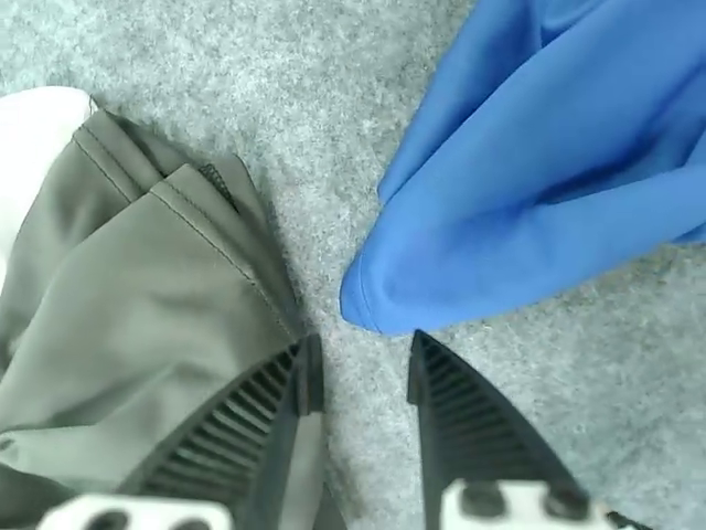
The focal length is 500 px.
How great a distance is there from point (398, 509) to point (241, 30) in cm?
24.0

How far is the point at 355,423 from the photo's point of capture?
0.25 meters

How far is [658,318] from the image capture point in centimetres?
21.9

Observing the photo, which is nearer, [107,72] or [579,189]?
[579,189]

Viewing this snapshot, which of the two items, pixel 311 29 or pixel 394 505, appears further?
pixel 394 505

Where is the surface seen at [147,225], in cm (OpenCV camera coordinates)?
(-8.2, -1.6, 20.2)

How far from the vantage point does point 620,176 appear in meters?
0.20

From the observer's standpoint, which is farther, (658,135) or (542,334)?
(542,334)

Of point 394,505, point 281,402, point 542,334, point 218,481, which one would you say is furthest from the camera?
point 394,505

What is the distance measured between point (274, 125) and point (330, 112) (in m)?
0.03

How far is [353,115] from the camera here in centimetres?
22.2

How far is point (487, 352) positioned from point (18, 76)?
0.26m

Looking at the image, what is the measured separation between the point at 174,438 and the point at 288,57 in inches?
7.08

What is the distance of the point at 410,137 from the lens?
209mm

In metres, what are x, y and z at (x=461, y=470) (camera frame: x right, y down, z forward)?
(0.019, 0.035, 0.085)

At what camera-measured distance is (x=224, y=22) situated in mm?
223

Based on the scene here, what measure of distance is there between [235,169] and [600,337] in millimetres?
176

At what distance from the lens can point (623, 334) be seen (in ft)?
0.73

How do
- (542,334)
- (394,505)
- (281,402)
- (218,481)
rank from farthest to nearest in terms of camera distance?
(394,505), (542,334), (281,402), (218,481)

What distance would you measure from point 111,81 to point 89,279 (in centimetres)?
9.9

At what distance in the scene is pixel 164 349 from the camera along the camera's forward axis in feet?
0.67

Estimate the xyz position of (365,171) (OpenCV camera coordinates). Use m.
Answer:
(0.007, -0.043, 0.225)

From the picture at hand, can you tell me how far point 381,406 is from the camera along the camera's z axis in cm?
24.3
